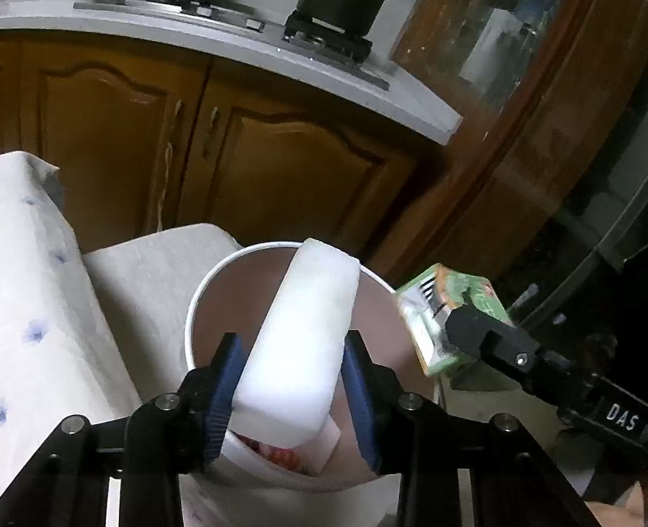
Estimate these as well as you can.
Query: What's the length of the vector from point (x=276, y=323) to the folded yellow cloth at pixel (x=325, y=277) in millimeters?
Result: can't see any folded yellow cloth
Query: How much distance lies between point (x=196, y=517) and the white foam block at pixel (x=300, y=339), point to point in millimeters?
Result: 141
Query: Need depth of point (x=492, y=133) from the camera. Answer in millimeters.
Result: 509
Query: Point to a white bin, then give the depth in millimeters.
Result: (x=199, y=302), 207 mm
